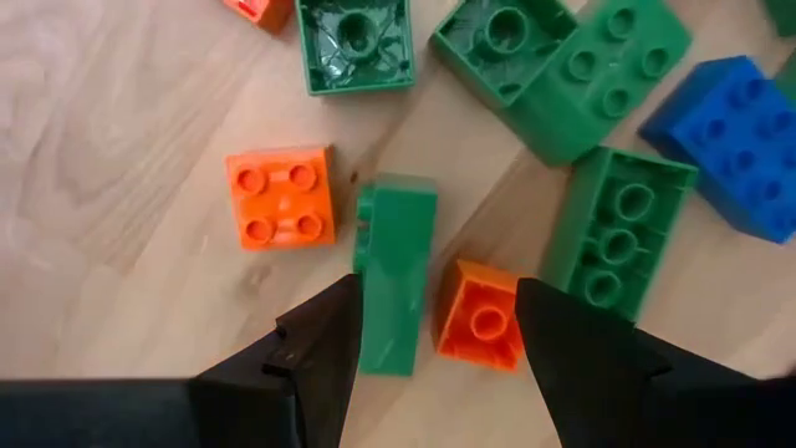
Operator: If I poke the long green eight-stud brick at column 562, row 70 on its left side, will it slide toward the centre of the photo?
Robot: No.
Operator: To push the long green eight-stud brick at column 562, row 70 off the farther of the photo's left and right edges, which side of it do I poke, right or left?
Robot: Right.
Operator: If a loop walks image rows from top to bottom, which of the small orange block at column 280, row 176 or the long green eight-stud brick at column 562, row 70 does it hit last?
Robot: The small orange block.
